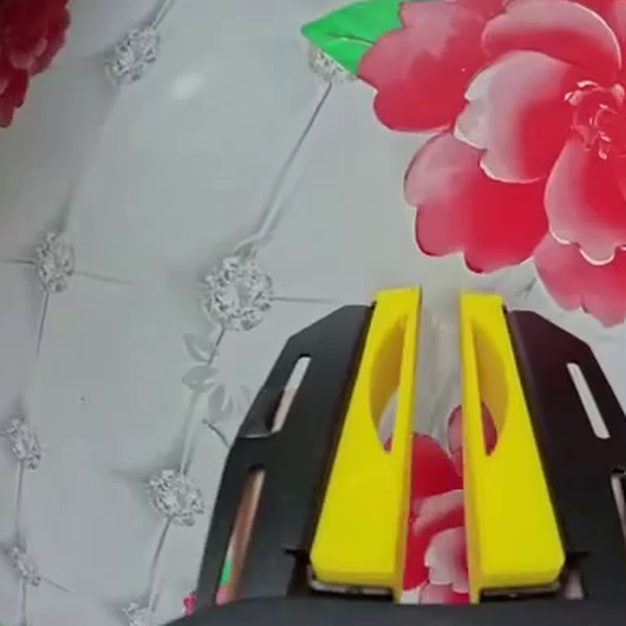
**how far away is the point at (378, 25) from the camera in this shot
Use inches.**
Roughly 8.1 in.

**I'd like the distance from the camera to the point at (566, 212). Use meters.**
Roughly 0.185 m.

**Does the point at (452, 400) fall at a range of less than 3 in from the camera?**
no

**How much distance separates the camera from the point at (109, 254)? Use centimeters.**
It's about 26.3 cm away.

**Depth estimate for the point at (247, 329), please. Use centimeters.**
Approximately 23.8 cm.

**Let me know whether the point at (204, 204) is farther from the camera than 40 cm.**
no

